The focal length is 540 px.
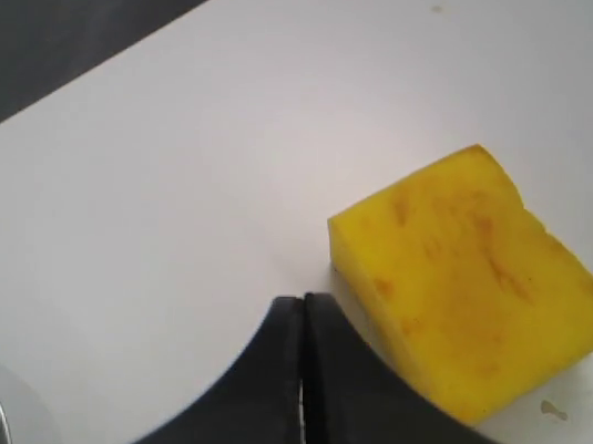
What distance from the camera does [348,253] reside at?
0.290 metres

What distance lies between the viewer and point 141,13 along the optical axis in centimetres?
106.7

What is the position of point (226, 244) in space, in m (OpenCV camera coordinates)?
(-0.045, 0.014, 0.354)

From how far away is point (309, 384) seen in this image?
0.099 meters

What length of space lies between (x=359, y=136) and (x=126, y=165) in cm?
16.5

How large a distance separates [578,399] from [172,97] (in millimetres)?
330

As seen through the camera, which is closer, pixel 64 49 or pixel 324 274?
pixel 324 274

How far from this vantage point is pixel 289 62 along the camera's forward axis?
0.416 m

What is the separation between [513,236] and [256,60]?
238 mm

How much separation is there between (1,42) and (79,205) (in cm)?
68.7

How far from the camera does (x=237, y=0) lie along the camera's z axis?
0.449 m

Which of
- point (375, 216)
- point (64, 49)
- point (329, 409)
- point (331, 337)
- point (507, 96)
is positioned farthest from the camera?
point (64, 49)

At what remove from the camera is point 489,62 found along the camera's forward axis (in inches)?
15.84

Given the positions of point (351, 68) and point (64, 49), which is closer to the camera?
point (351, 68)

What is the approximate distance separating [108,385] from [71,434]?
0.031 m

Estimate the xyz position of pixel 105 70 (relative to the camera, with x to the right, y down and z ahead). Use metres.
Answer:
(-0.148, -0.118, 0.426)

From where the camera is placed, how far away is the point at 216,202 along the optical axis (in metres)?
0.368

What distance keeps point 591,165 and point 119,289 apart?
0.316 metres

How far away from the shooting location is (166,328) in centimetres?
33.3

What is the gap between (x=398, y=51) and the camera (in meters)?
0.413

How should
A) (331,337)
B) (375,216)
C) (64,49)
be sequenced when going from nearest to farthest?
(331,337) → (375,216) → (64,49)

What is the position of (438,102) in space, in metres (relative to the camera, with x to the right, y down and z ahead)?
(0.102, -0.086, 0.391)
